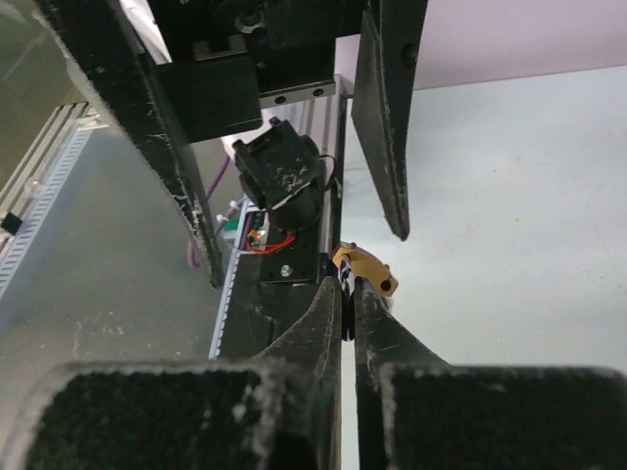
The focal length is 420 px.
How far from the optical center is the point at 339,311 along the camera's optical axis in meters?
0.11

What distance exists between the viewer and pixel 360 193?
576mm

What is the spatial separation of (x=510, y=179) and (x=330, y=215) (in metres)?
0.24

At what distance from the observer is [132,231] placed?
0.64 m

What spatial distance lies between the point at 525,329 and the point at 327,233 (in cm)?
25.6

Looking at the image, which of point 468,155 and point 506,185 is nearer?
point 506,185

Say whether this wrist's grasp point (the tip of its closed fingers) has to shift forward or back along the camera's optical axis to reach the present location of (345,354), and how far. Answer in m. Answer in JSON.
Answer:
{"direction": "back", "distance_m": 0.069}

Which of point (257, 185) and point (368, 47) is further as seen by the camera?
point (257, 185)

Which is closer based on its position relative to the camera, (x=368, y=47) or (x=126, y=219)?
(x=368, y=47)

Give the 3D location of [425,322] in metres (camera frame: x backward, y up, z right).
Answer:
(-0.449, -0.095, 0.122)

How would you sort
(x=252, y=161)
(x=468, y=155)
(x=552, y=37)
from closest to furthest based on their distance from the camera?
1. (x=252, y=161)
2. (x=468, y=155)
3. (x=552, y=37)

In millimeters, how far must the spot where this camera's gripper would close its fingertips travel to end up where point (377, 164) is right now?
67

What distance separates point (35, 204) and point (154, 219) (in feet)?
0.78

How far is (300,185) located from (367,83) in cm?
29.6

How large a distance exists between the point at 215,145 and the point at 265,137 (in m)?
0.27

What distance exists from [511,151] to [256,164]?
1.142 ft

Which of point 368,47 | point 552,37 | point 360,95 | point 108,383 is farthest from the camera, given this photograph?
point 552,37

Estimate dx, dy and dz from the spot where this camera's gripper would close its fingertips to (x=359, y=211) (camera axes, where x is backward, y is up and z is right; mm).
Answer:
(-411, 50, 49)

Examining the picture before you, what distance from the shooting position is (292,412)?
34mm

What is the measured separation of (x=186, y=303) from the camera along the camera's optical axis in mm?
539

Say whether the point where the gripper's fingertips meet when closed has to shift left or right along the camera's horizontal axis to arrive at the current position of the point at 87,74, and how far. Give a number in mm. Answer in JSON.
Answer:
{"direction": "left", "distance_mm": 85}

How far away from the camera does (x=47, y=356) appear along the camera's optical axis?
0.55 m

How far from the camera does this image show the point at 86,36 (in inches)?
5.23

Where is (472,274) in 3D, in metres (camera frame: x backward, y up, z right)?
(-0.465, -0.045, 0.182)

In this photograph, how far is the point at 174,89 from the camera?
183 mm

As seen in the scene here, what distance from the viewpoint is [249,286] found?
0.53 metres

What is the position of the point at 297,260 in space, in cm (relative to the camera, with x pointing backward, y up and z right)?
(-52.5, -3.2, -1.9)
